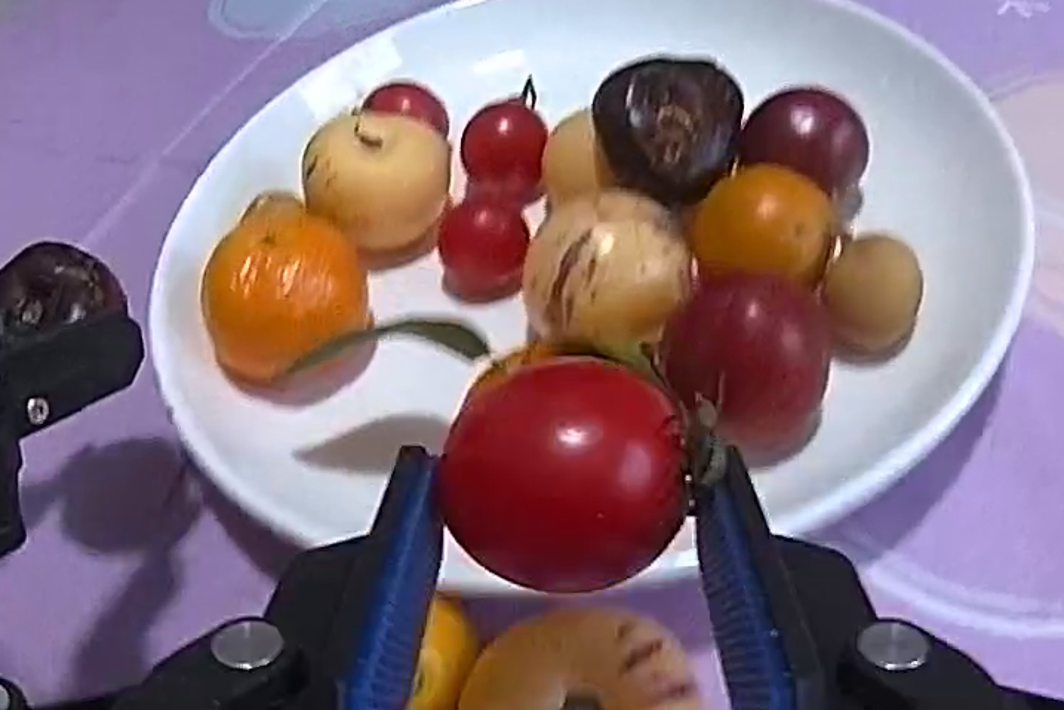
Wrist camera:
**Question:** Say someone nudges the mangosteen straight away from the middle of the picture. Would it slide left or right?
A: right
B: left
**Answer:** B

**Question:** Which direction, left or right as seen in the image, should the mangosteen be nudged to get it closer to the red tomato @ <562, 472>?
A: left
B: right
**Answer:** B

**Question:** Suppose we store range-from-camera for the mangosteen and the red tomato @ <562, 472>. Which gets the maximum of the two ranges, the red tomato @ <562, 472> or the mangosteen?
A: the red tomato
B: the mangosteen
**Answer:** B

